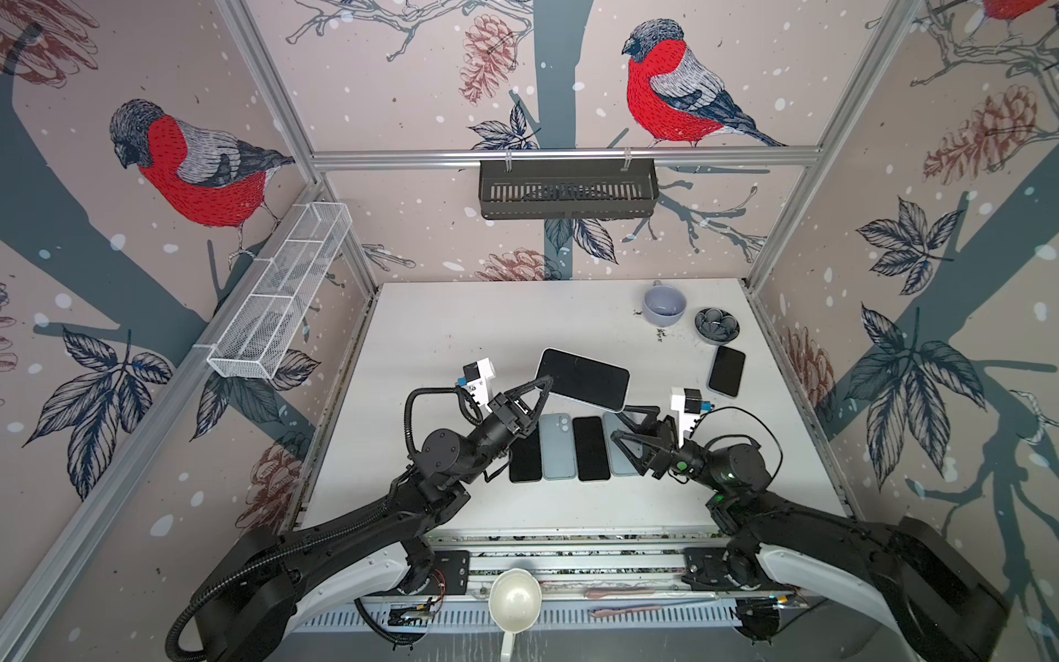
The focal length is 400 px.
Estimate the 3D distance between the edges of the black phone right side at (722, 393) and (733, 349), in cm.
14.0
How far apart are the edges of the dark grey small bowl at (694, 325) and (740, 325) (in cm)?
11.7
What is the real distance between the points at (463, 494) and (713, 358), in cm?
75.1
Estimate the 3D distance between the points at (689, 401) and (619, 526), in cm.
35.5
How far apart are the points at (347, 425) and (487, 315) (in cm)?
45.9
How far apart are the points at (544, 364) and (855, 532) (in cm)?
45.5
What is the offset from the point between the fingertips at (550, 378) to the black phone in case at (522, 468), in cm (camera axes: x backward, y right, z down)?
-21.3, -5.6, 22.8
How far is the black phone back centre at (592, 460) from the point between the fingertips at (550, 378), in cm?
32.7
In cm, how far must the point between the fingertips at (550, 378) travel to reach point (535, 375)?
2.4
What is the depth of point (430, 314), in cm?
117.8
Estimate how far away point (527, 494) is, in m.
0.844
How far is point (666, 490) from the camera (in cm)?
84.7
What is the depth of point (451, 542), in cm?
80.7
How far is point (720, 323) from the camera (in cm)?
110.8
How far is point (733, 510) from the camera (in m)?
0.620
